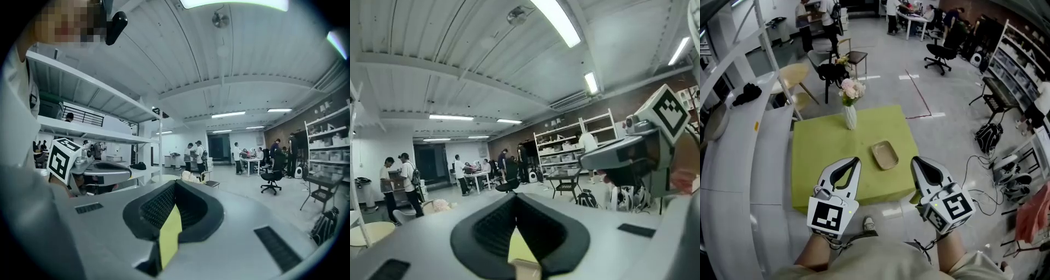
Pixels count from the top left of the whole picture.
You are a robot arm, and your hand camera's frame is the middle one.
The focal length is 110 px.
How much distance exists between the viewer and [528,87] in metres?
2.924

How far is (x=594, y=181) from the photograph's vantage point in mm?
3013

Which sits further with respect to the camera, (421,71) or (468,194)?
(468,194)

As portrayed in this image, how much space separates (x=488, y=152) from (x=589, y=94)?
489.9 cm

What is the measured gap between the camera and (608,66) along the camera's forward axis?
7.730 feet

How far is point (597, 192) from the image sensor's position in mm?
2296

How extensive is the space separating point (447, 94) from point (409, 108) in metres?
1.221

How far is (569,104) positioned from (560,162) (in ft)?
7.179

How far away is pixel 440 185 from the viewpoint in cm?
440.8

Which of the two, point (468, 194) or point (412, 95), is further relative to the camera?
point (468, 194)

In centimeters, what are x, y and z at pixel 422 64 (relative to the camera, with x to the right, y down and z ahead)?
(-149.2, -113.3, 112.0)

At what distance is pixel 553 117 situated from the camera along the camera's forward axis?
15.913 ft

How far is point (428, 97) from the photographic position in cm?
203.8

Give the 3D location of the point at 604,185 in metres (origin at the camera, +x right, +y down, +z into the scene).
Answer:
(2.040, 1.154, 2.594)

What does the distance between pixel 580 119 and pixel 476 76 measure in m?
3.403

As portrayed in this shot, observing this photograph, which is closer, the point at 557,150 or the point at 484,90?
the point at 484,90

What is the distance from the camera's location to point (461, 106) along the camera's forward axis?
2.969 m
